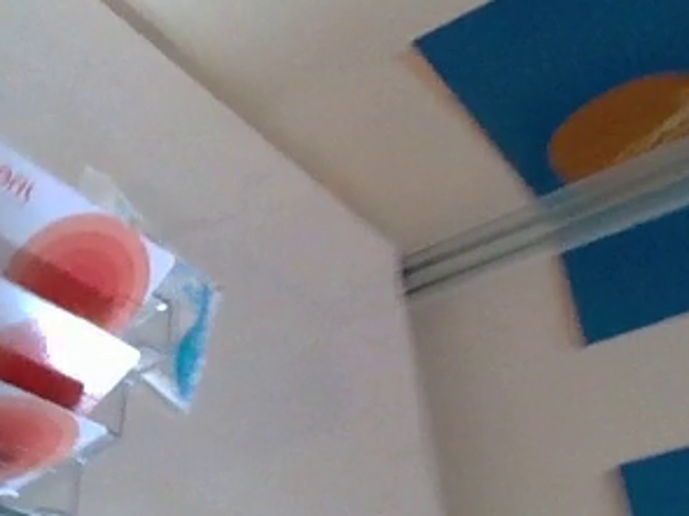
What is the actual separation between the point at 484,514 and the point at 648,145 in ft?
1.154

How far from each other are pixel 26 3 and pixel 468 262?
505 millimetres

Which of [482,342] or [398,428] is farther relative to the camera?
[482,342]

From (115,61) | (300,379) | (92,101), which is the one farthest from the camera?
(300,379)

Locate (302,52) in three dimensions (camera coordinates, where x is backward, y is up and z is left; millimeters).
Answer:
(-660, 143, 30)

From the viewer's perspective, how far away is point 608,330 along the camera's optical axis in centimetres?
81.3

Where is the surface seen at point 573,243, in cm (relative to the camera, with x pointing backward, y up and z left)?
(-86.1, 1.2, -21.2)

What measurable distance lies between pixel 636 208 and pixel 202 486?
1.713ft

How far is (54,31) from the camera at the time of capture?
0.512 metres

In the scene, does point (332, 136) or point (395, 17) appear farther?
point (332, 136)

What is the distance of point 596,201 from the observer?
845 millimetres

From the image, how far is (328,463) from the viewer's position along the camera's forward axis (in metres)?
0.597

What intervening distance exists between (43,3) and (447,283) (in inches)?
19.76

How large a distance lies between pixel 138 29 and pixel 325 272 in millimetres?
222

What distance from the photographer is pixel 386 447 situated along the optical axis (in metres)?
0.685

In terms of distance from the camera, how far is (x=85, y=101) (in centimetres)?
51.1

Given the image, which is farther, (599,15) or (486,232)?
(486,232)

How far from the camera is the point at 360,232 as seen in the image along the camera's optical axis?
80.1cm

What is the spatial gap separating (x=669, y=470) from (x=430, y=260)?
0.971 feet

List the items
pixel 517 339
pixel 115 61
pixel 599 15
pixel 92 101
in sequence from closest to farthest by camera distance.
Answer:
pixel 92 101
pixel 115 61
pixel 599 15
pixel 517 339

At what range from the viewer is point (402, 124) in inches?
29.25

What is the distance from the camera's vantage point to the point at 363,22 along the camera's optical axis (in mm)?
643

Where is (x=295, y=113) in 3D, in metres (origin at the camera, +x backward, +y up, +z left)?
(-0.710, 0.109, 0.037)
